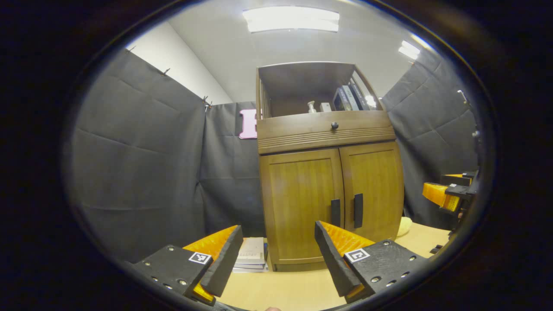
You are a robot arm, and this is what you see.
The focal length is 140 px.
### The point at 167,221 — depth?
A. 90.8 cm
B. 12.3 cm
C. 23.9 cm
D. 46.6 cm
D. 46.6 cm

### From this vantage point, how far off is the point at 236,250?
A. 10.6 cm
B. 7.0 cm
A. 10.6 cm

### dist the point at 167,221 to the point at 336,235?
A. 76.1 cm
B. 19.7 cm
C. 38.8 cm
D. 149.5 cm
A. 76.1 cm

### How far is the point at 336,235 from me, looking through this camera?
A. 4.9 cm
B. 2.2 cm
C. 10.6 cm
C. 10.6 cm

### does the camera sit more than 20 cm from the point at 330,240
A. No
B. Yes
A. No

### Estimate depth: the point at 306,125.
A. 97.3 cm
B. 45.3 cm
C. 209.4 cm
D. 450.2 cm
B. 45.3 cm

